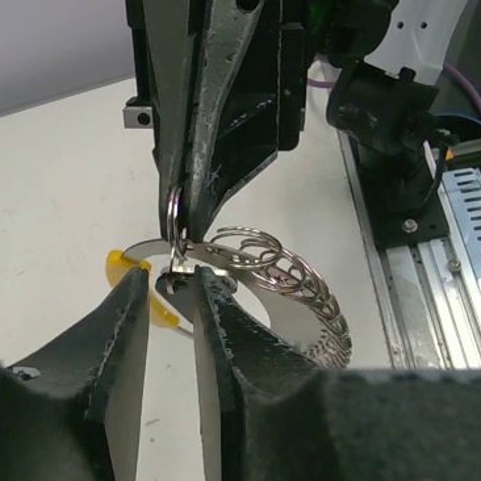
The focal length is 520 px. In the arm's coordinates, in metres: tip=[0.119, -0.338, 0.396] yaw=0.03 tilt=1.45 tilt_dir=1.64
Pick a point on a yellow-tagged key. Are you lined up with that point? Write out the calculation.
Yellow-tagged key: at (117, 263)
Going straight down, the gripper lands at: (326, 455)
Offset right in the picture ≈ -0.029 m
Offset up in the picture ≈ 0.021 m
Picture right, in the arm's axes = (cos(yaw), sin(yaw)) = (cos(0.03), sin(0.03)) = (1.000, 0.030)
Picture up, in the arm's axes = (-sin(yaw), cos(yaw)) = (-0.030, 1.000)
Move = offset right · picture right + offset up · picture up = -0.029 · (1.000, 0.030) + 0.021 · (-0.030, 1.000) = (-0.030, 0.020) m
Goal = tip + move = (0.119, -0.338) + (-0.030, 0.020) = (0.089, -0.318) m
Distance to move = √((-0.030)² + 0.020²) = 0.036 m
Lined up (within 0.02 m)? 0.036 ≥ 0.02, so no
